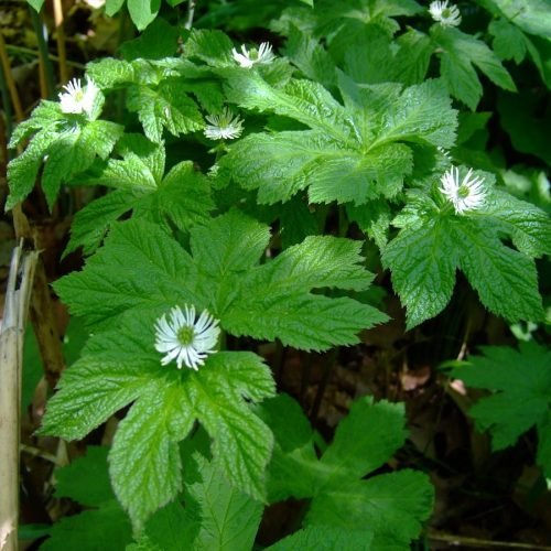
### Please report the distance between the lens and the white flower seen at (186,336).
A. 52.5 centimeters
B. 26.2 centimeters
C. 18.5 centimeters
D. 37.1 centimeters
B

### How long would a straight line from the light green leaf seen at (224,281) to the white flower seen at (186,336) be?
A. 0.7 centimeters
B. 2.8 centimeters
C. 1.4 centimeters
B

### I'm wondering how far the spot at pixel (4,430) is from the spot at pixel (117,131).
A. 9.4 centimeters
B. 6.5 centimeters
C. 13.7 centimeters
A

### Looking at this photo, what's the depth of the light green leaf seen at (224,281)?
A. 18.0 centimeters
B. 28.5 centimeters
B

